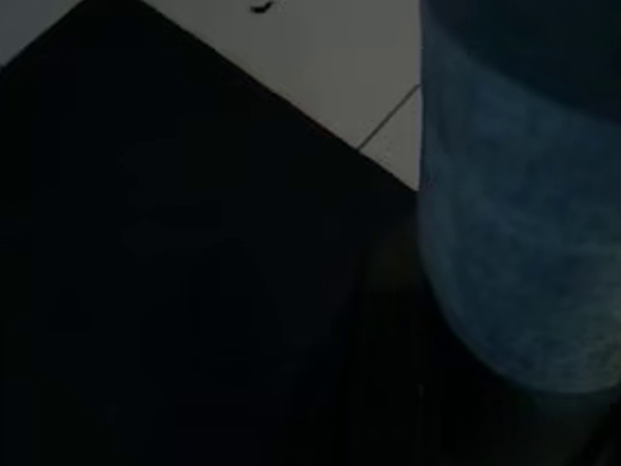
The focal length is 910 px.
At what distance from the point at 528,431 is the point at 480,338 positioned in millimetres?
12

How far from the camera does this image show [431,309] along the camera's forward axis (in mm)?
72

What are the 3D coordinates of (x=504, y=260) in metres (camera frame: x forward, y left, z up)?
(0.059, -0.013, -0.002)

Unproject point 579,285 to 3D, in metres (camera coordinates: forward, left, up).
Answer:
(0.057, -0.018, -0.004)

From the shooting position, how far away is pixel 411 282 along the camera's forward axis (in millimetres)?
75

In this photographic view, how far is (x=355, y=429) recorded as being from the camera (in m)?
0.066

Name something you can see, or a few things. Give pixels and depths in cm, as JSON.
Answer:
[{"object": "handle", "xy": [591, 178], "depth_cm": 5.1}]

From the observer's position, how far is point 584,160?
5.1cm

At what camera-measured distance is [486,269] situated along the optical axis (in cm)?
6.0

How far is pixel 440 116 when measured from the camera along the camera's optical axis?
0.185 feet

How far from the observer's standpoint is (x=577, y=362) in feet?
0.214

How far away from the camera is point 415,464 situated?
6.4cm
